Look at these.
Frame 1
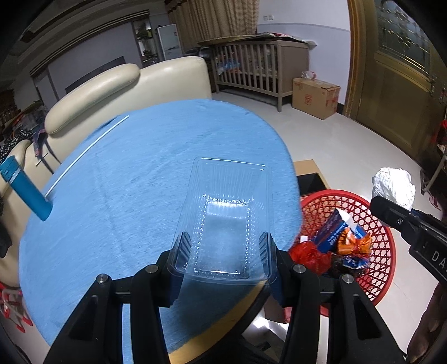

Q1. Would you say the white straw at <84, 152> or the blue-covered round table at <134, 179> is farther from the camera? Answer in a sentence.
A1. I'd go with the white straw.

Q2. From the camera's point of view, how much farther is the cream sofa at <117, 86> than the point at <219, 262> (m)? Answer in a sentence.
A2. That's about 0.410 m.

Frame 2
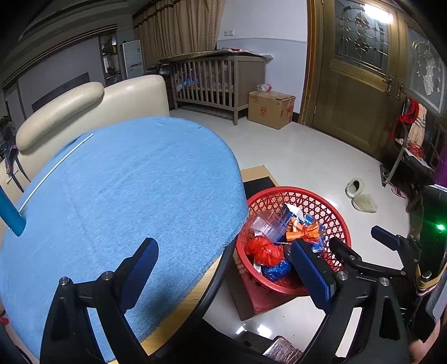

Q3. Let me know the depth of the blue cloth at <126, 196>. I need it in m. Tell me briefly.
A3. Around 0.305 m.

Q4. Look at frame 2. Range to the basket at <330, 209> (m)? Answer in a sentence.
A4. That's 0.335 m.

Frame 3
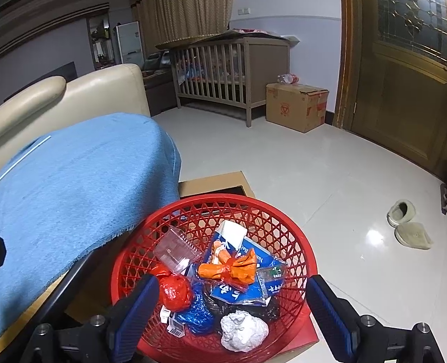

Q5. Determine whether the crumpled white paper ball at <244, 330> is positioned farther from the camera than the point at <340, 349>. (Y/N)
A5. Y.

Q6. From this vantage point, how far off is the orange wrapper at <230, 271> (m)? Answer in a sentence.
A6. It's 0.232 m away.

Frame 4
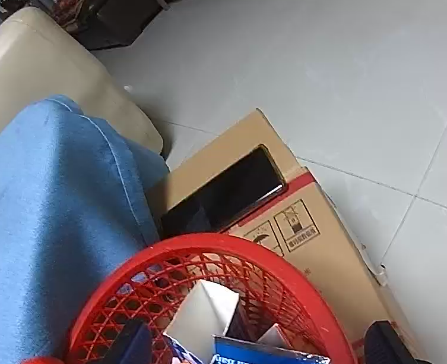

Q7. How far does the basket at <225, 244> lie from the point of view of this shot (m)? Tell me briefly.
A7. Approximately 0.223 m.

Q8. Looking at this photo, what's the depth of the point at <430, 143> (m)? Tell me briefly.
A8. Looks like 0.782 m.

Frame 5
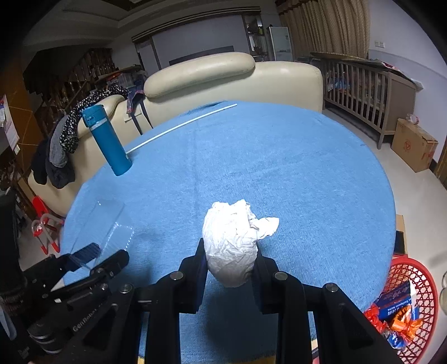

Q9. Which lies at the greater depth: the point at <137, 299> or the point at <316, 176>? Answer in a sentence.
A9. The point at <316, 176> lies farther out.

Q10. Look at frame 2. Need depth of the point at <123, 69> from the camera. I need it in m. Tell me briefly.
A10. Around 2.910 m.

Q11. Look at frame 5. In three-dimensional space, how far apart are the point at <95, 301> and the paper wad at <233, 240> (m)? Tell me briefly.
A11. Best guess: 0.106 m.

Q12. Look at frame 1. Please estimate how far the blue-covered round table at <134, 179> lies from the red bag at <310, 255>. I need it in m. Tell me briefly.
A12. approx 0.366 m

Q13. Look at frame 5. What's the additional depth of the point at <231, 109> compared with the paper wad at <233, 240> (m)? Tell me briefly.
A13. 0.534 m more distance.

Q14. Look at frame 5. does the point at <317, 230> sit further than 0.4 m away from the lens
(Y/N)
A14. N.

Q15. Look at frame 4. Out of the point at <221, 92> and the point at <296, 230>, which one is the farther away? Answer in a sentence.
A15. The point at <221, 92> is the farther one.

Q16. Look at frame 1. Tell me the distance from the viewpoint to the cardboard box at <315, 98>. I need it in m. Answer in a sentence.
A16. It's 1.445 m away.

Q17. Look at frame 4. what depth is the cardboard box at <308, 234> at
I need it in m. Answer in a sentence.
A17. It's about 0.347 m away.

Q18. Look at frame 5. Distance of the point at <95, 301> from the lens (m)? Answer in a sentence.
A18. The point at <95, 301> sits about 0.076 m away.

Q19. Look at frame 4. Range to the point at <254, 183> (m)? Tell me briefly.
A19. 0.411 m.

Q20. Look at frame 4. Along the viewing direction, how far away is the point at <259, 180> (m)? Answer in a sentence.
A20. The depth is 0.409 m.

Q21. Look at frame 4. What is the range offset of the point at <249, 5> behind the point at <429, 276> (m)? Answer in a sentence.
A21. My estimate is 1.105 m.

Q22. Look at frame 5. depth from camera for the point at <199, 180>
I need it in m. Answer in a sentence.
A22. I'd say 0.335 m.

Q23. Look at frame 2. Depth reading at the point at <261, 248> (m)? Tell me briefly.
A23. About 0.311 m from the camera.

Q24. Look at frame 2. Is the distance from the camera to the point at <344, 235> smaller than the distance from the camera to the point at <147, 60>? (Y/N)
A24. Y.

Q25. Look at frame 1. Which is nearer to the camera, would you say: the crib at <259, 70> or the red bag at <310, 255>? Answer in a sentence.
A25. Pretty sure it's the red bag.

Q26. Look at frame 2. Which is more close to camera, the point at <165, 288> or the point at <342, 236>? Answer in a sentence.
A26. I'd say the point at <165, 288>.

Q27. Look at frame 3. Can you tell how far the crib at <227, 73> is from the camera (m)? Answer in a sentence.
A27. The crib at <227, 73> sits about 1.856 m away.

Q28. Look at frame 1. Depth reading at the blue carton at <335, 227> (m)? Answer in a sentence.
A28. I'd estimate 0.275 m.

